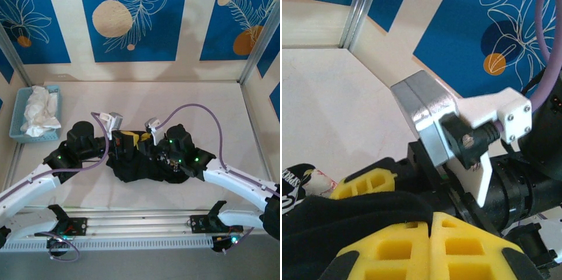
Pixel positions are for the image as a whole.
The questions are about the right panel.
Find the depth of the white bracket at <497, 114>.
[A] 28 mm [B] 212 mm [C] 108 mm [D] 55 mm
=> C
I want to know how far the black plug at <470, 137> is from the camera.
[A] 68 mm [B] 106 mm [C] 43 mm [D] 28 mm
=> B
The spot at pixel <384, 245> or the spot at pixel <345, 135>, which one's closer?
[A] the spot at pixel <384, 245> [B] the spot at pixel <345, 135>
=> A
From the camera, how far is the spot at pixel <390, 11>?
[A] 723 mm [B] 483 mm [C] 1082 mm [D] 1619 mm
=> A
